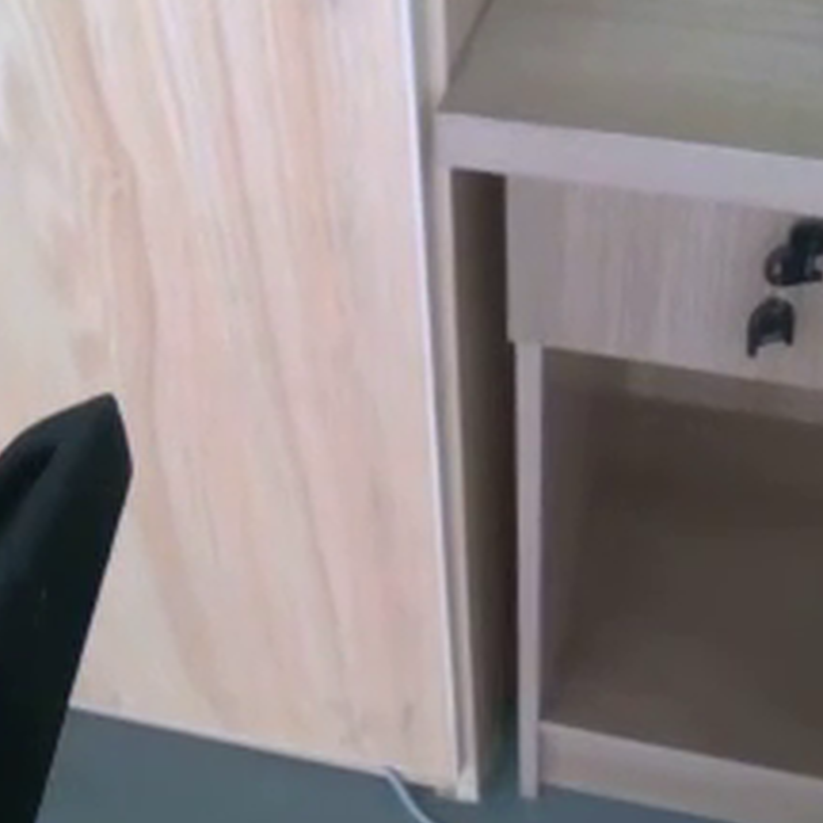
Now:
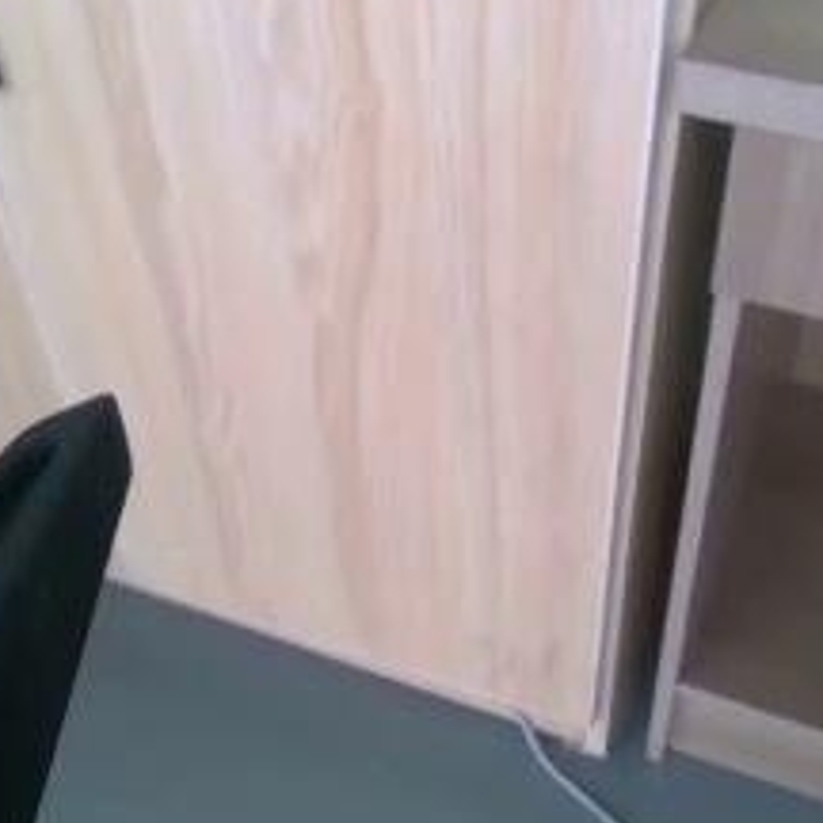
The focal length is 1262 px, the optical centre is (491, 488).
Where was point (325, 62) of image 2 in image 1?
[70, 142]
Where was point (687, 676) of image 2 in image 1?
[548, 713]
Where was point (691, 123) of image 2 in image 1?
[460, 176]
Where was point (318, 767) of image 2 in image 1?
out of view
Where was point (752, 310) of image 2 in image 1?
[553, 355]
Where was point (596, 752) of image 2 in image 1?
[468, 798]
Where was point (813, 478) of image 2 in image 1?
[656, 492]
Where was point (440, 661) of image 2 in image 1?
[294, 728]
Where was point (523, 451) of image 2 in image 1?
[343, 516]
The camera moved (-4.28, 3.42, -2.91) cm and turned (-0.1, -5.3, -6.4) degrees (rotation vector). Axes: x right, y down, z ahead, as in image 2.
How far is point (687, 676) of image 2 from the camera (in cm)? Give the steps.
Match in image 1: (548, 713)
Lens distortion: small
Without the rotation = (548, 713) rotated by (0.1, 5.3, 6.4) degrees = (640, 724)
Disparity in y = 724 − 676 = 48 px
Pixels from centre = 724 − 488 = 236 px
Depth = (focal length × move down − pixels from centre × move ahead) ÷ disparity = (1262 × 3.42 − 236 × (-2.91)) ÷ 48 = (4316.04 − (-686.76)) ÷ 48 = 5002.8 ÷ 48 = 104.2 cm
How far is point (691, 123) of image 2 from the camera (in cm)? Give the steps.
Match in image 1: (460, 176)
Lens distortion: small
Without the rotation = (460, 176) rotated by (0.1, 5.3, 6.4) degrees = (612, 178)
Disparity in x = 612 − 691 = -79 px
Pixels from centre = 612 − 491 = 121 px
Depth = (focal length × move right − pixels from centre × move ahead) ÷ disparity = (1262 × (-4.28) − 121 × (-2.91)) ÷ (-79) = (-5401.36 − (-352.11)) ÷ (-79) = -5049.25 ÷ (-79) = 63.9 cm
